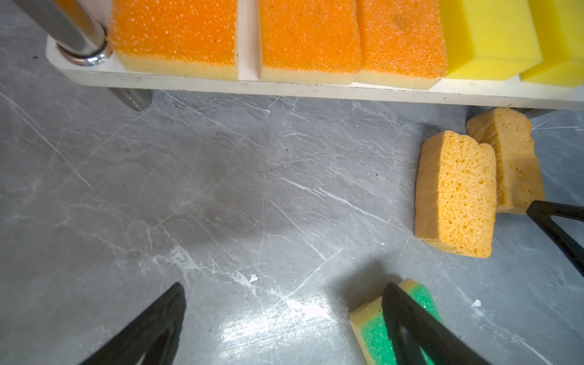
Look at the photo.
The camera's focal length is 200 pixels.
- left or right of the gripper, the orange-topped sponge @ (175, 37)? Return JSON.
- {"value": "left"}
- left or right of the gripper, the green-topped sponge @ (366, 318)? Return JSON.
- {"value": "right"}
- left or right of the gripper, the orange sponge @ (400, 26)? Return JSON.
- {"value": "right"}
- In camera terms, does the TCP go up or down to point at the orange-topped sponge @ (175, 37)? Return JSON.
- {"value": "up"}
